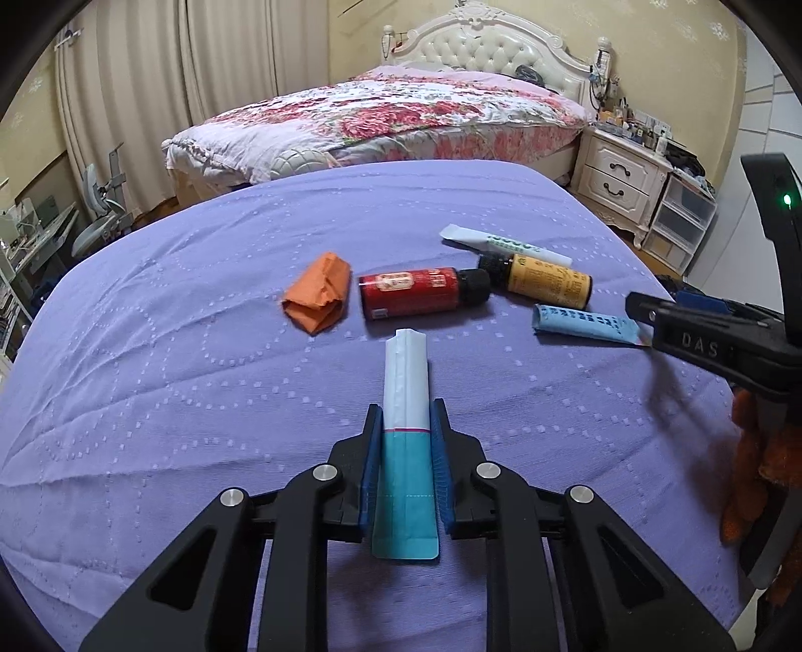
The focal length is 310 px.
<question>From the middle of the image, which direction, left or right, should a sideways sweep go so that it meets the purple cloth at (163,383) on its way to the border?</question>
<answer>Left.</answer>
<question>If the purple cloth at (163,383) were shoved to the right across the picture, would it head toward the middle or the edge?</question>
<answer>The middle.</answer>
